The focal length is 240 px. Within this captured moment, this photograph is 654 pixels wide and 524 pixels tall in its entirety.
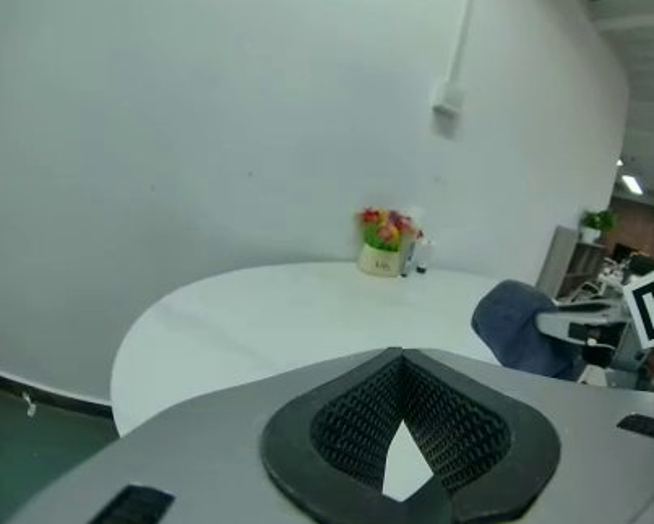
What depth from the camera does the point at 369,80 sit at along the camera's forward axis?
56.4 cm

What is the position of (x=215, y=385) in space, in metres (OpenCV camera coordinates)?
(-0.151, 0.161, 0.314)

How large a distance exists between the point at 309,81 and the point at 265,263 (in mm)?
506

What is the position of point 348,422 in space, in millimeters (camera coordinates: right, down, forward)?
(5, 54, 77)

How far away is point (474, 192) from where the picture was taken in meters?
0.765

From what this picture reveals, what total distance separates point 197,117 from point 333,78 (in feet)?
1.184

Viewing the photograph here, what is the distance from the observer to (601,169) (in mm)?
910

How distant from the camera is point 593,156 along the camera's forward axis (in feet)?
2.775

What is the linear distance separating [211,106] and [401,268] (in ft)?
2.236

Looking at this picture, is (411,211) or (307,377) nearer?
(307,377)

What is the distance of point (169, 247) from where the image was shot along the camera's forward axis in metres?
0.643

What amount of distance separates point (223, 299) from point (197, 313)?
0.065 m

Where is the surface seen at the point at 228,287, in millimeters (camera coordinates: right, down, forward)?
(-212, 57, 536)

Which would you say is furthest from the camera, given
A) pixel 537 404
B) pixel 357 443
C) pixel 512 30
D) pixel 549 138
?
pixel 549 138

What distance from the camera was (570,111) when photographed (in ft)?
2.287

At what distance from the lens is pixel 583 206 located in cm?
98.1

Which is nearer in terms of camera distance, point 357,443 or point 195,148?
point 357,443

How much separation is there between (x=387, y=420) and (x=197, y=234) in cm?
67.8

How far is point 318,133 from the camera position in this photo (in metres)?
0.607

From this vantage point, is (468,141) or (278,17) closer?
(278,17)

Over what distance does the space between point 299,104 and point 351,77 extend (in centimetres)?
16.3

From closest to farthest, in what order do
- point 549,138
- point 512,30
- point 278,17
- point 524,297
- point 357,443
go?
point 357,443, point 524,297, point 278,17, point 512,30, point 549,138

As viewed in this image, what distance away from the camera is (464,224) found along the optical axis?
0.812 m
